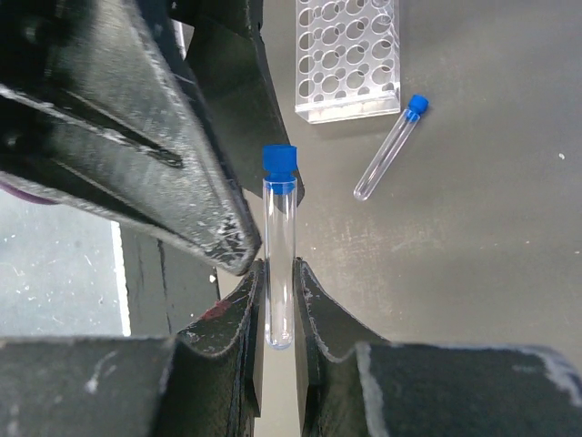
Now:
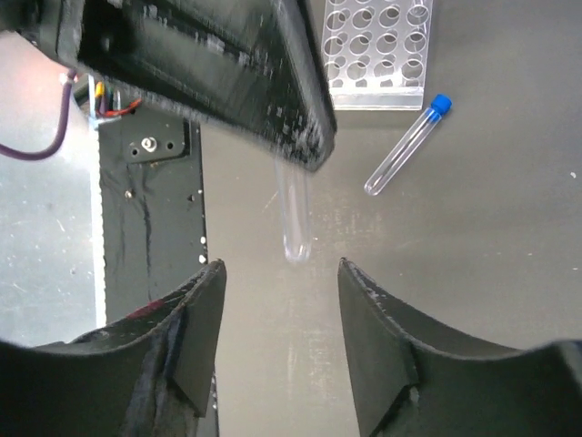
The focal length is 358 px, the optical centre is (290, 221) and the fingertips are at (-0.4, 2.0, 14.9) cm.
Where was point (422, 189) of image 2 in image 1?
[411, 189]
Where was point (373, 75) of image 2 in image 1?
[347, 86]
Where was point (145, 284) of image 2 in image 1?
[164, 307]
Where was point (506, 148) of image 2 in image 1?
[489, 139]
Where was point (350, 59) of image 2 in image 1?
[325, 74]
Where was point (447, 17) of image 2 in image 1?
[416, 18]
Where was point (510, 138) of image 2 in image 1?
[492, 128]
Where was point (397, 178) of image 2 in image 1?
[385, 181]
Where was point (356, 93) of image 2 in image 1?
[336, 104]
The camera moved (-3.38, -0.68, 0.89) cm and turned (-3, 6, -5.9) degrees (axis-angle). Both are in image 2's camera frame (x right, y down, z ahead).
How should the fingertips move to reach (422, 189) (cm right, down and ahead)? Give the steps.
Same point in image 1: (411, 189)
Lens distortion: small
With the camera's turn undone = (411, 189) rotated by (3, -6, 5.9) degrees = (375, 182)
Parallax in x = 375 - 422 = -47 px
Pixels from centre = 375 - 290 = 85 px
Depth = (focal length * move right - pixels from centre * move ahead) / parallax = (358 * (-3.38) - 85 * 0.89) / (-47) = (-1210.04 - 75.65) / (-47) = -1285.69 / (-47) = 27.4 cm
Right of the camera = (x - centre x) * depth / focal length = (422 - 290) * 27.4 / 358 = 10.1 cm
Down from the camera = (y - centre y) * depth / focal length = (189 - 221) * 27.4 / 358 = -2.4 cm
Offset = (right, down, depth) - fingertips = (10.1, -2.4, 27.4) - (-0.4, 2.0, 14.9) = (10.5, -4.4, 12.5) cm
Between the fingers? no
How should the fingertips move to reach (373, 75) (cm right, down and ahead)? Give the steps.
Same point in image 1: (347, 86)
Lens distortion: small
With the camera's turn undone = (347, 86) rotated by (3, -6, 5.9) degrees = (324, 71)
Parallax in x = 324 - 373 = -49 px
Pixels from centre = 324 - 290 = 34 px
Depth = (focal length * move right - pixels from centre * move ahead) / parallax = (358 * (-3.38) - 34 * 0.89) / (-49) = (-1210.04 - 30.26) / (-49) = -1240.3 / (-49) = 25.3 cm
Right of the camera = (x - centre x) * depth / focal length = (373 - 290) * 25.3 / 358 = 5.9 cm
Down from the camera = (y - centre y) * depth / focal length = (75 - 221) * 25.3 / 358 = -10.3 cm
Offset = (right, down, depth) - fingertips = (5.9, -10.3, 25.3) - (-0.4, 2.0, 14.9) = (6.3, -12.3, 10.4) cm
Between the fingers? no
